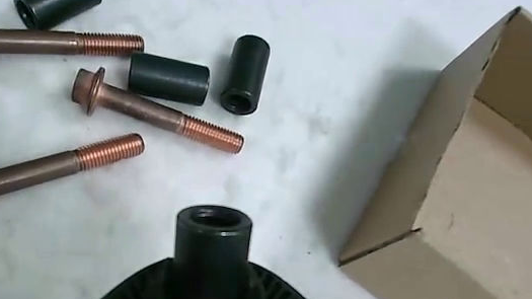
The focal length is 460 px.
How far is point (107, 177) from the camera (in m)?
0.18
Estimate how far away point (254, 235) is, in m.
0.19
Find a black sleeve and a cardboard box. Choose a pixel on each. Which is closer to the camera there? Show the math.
Black sleeve: pixel (212, 267), depth ≈ 11.4 cm
Cardboard box: pixel (464, 216), depth ≈ 22.5 cm
Compare the depths: 11.4 < 22.5
Closer to the camera: black sleeve
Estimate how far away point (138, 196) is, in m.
0.19
